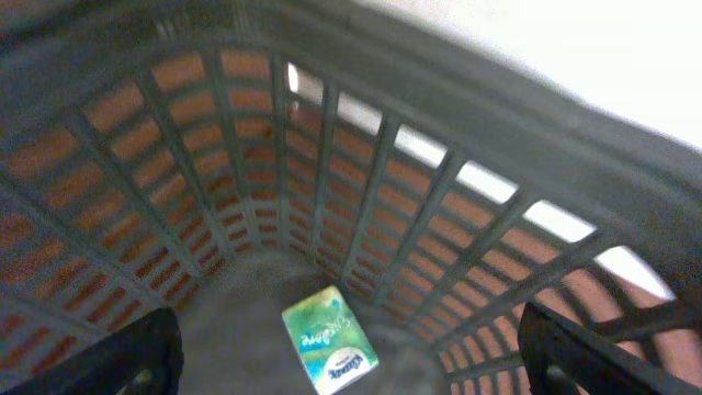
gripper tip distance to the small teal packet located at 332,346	22 centimetres
